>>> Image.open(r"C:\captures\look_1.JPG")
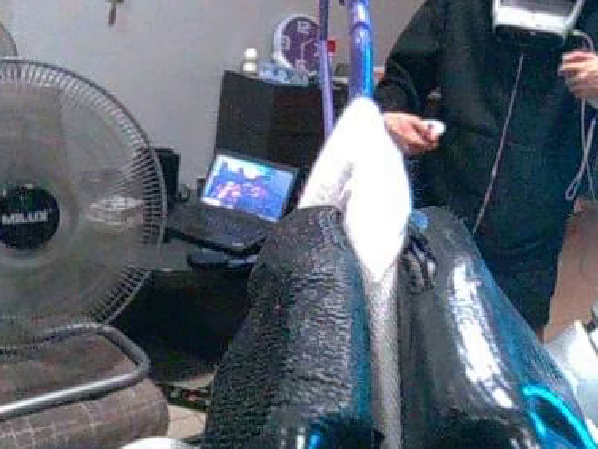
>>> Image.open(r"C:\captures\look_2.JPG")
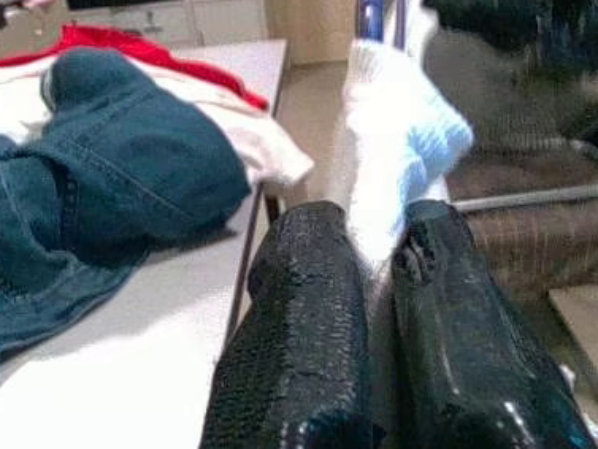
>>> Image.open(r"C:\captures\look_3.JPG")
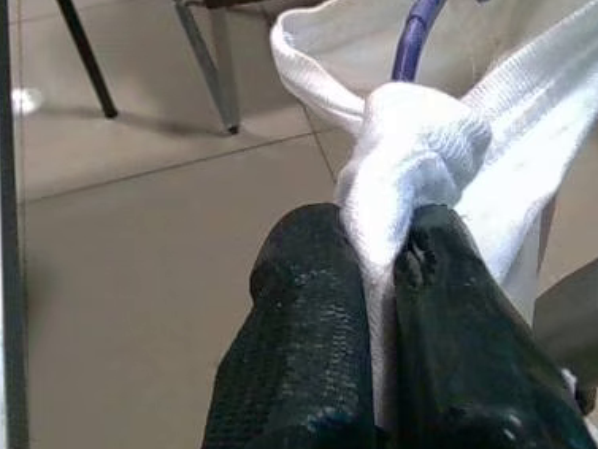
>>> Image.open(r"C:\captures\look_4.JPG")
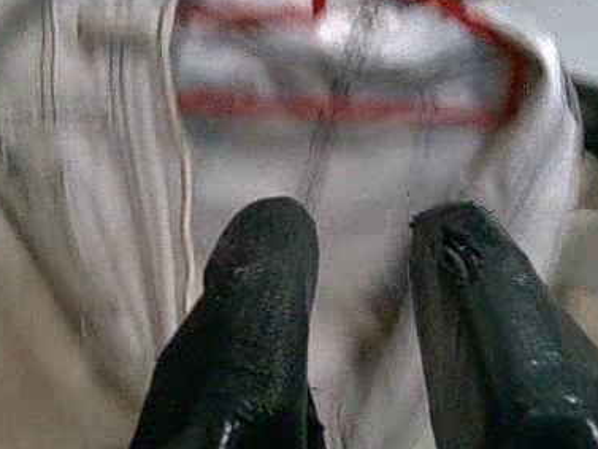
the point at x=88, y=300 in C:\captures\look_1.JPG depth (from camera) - 42.6 in
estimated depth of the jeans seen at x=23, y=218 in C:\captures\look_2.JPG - 16.9 in
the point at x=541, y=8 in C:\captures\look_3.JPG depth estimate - 6.0 in
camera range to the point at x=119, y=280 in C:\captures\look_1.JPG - 43.2 in
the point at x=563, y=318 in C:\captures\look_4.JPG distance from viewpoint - 2.6 in
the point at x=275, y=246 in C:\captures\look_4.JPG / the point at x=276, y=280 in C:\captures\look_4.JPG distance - 0.3 in
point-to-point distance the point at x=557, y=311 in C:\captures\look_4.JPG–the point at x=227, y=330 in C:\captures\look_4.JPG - 1.4 in
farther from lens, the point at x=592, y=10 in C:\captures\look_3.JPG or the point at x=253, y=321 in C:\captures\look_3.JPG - the point at x=592, y=10 in C:\captures\look_3.JPG
